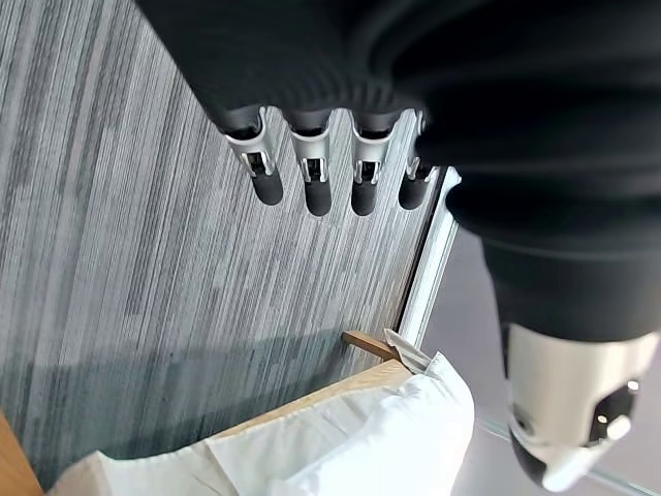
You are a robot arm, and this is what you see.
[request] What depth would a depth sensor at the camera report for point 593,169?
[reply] 4.8 cm.
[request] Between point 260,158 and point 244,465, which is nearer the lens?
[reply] Point 260,158.
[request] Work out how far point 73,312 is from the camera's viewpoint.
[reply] 51.2 cm.
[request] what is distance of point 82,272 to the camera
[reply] 50.7 cm.
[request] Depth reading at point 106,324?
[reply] 55.9 cm.
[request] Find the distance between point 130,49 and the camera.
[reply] 47.6 cm.
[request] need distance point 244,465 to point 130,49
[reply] 62.8 cm.
